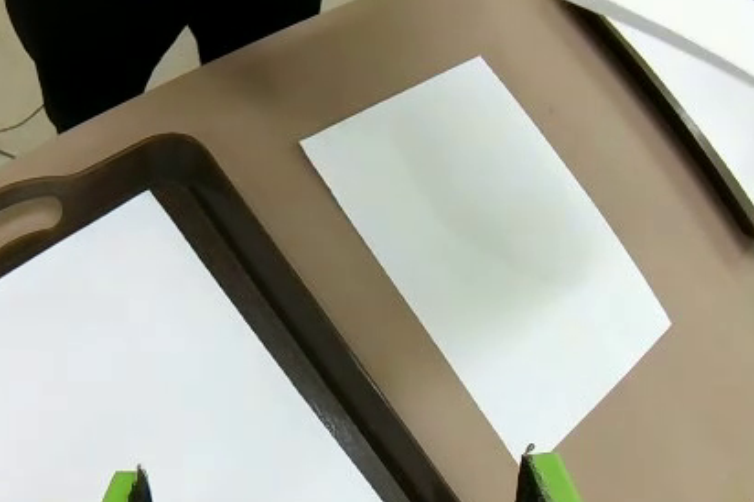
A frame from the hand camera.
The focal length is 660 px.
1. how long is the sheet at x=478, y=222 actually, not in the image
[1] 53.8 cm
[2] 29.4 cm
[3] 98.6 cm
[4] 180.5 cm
2
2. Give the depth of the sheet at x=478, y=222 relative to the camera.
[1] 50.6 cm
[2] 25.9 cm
1
